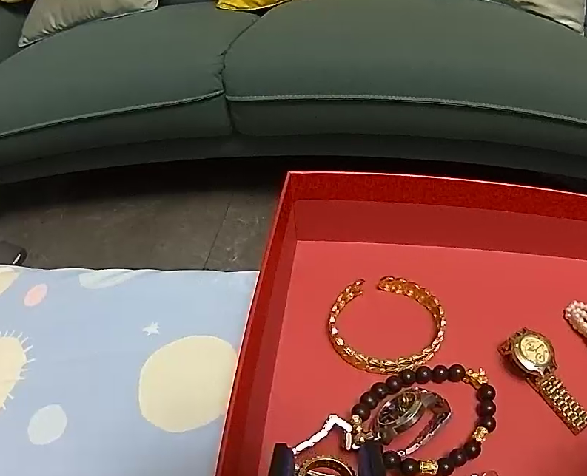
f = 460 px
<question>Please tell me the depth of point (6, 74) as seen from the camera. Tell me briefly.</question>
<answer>Around 81.7 centimeters.</answer>
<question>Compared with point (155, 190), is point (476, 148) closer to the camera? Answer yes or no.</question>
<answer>yes</answer>
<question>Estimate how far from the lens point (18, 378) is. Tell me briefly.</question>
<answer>The camera is 21.9 centimeters from point (18, 378).</answer>
